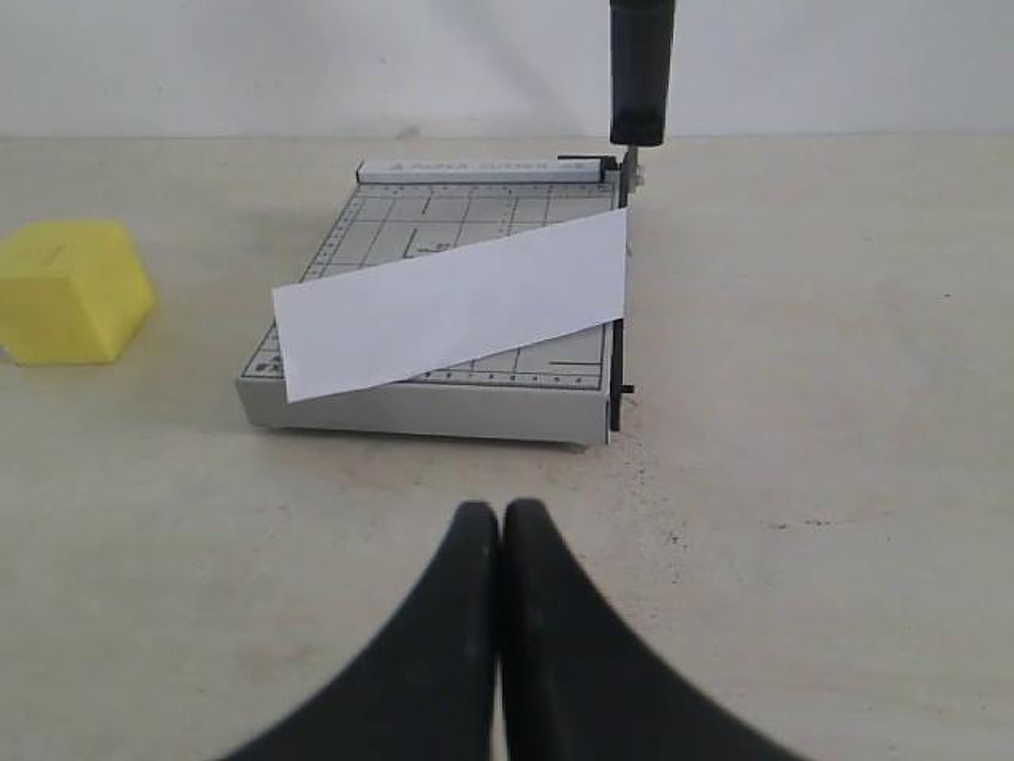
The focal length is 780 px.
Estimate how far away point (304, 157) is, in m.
0.67
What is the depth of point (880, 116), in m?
0.60
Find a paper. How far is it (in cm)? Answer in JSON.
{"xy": [400, 321], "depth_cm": 39.4}
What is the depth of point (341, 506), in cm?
35.3
